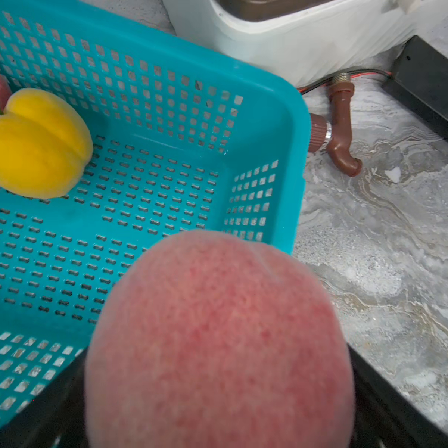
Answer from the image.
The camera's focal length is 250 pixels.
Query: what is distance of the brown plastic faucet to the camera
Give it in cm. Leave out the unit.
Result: 27.0
